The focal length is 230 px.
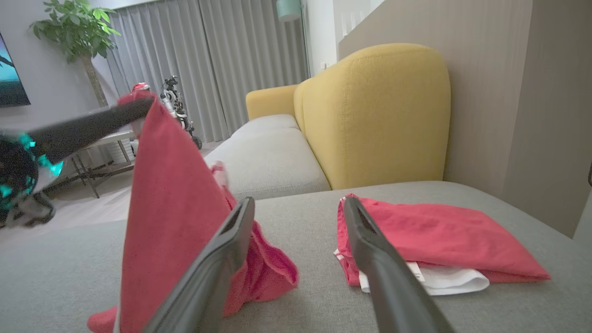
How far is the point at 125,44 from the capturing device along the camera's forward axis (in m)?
3.180

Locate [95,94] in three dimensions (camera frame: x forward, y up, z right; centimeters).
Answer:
(284.7, 117.3, -258.5)

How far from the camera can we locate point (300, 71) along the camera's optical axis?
344.3 cm

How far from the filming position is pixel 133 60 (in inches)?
128.23

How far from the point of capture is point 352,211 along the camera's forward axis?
9.8cm

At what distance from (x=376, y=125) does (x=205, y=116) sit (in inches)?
140.09

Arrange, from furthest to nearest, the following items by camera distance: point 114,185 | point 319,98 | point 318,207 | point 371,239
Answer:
point 114,185, point 319,98, point 318,207, point 371,239

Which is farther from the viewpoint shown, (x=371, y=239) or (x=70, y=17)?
(x=70, y=17)

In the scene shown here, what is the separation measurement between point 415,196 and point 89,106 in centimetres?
387.0

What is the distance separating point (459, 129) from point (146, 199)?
692 mm

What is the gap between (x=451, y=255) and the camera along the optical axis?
0.244 meters

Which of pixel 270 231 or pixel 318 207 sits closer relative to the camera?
pixel 270 231

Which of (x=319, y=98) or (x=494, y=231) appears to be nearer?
(x=494, y=231)

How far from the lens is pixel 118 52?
126.30 inches

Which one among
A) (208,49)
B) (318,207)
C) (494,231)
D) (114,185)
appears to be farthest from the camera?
(208,49)

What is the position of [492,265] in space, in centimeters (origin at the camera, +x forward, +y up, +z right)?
(23.3, -8.5, 20.5)

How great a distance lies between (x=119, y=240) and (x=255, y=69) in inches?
138.27

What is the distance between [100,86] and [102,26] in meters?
0.709

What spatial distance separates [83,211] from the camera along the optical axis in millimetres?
1618

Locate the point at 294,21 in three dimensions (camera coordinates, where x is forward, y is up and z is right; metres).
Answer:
(3.214, 2.331, -0.026)

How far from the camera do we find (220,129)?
3674 mm

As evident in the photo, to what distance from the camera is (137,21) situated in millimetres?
3092

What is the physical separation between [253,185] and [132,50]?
153.72 inches
